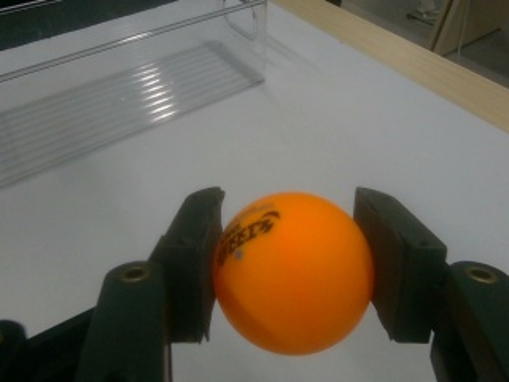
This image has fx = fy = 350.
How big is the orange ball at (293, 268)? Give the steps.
Real size ≈ 3.5 cm
Edge pixels: (293, 193), (293, 354)
Size in pixels = 354 - 193 = 161 px
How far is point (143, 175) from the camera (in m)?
0.24
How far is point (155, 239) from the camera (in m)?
0.21
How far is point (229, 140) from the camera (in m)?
0.27
